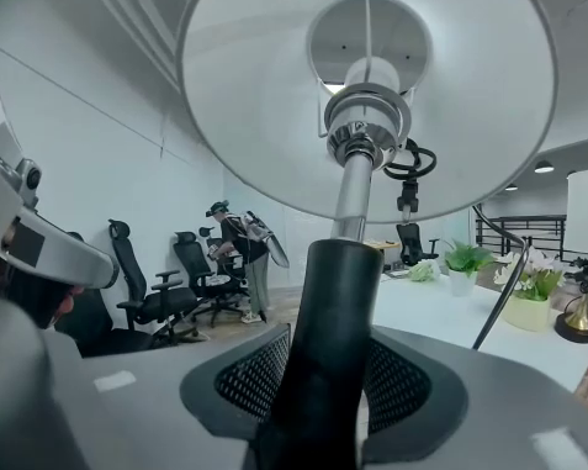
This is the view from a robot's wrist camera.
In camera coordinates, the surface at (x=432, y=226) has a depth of 322 cm.
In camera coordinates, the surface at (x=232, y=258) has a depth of 262 cm.
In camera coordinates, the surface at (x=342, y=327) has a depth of 7 cm.
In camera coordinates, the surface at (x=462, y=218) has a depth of 323 cm.
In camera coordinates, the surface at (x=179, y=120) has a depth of 225 cm.
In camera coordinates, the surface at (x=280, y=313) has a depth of 224 cm.
